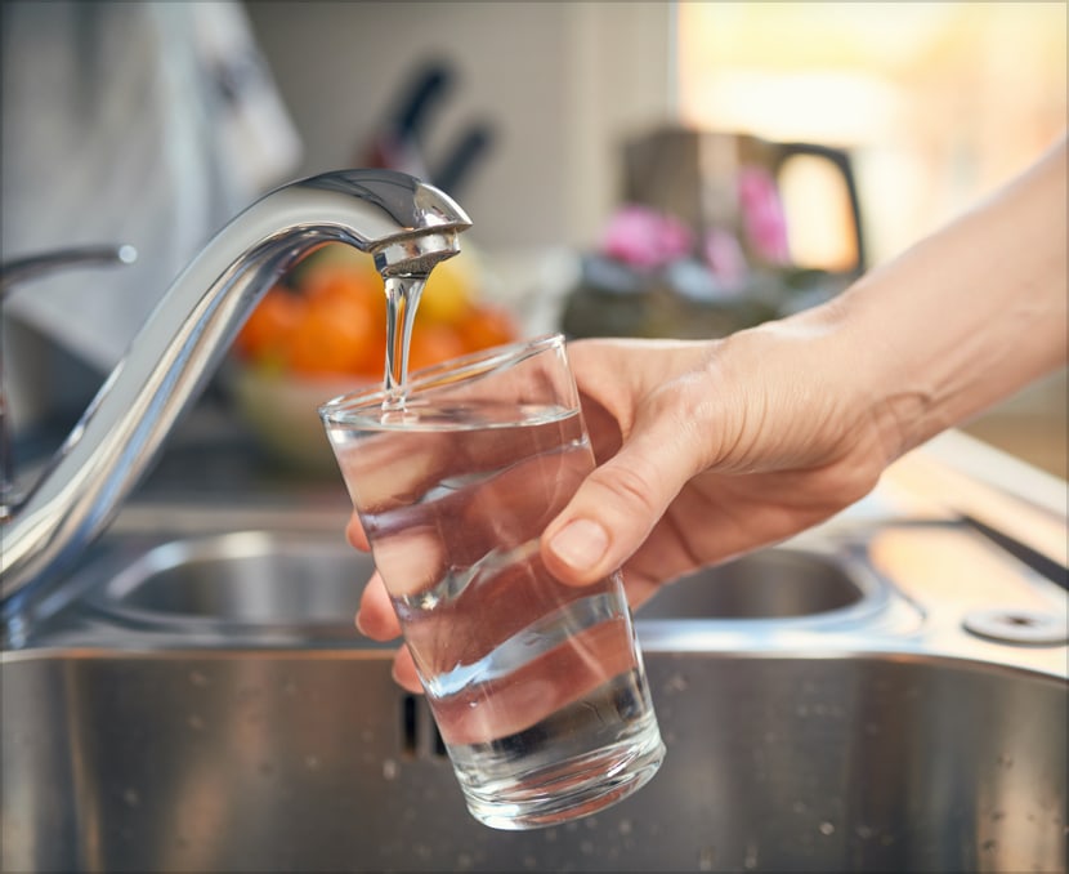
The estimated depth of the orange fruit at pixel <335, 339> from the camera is 1.41m.
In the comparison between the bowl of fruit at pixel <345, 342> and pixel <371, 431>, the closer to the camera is pixel <371, 431>.
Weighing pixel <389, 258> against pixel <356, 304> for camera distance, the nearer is pixel <389, 258>.
